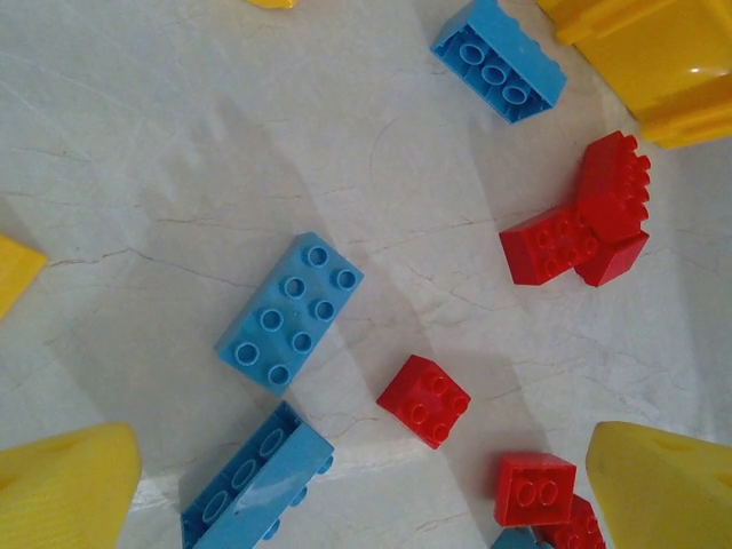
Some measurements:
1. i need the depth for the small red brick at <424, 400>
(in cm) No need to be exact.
21 centimetres.
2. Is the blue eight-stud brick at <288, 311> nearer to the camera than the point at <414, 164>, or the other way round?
The blue eight-stud brick at <288, 311>.
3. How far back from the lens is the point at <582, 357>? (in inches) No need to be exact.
11 inches.
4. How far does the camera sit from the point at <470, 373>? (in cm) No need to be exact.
25 centimetres.
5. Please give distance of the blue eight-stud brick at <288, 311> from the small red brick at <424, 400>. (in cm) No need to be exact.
8 centimetres.
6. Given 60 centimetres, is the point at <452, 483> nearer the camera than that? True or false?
True.
